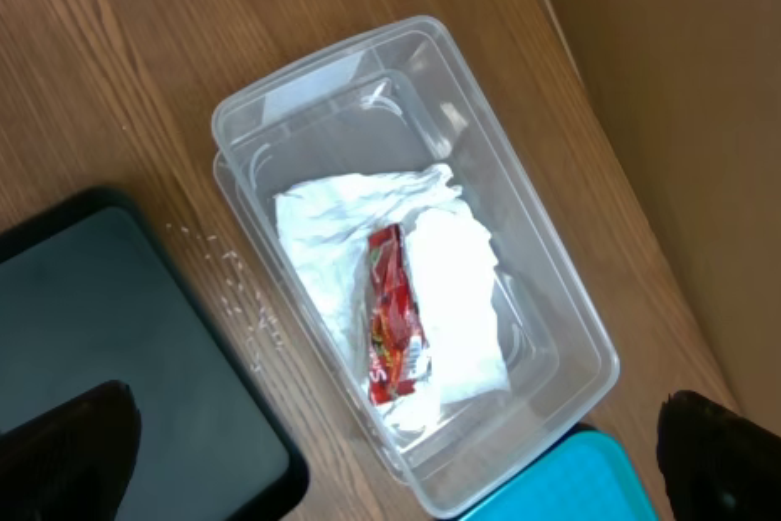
The depth of the red wrapper is 41.4 cm.
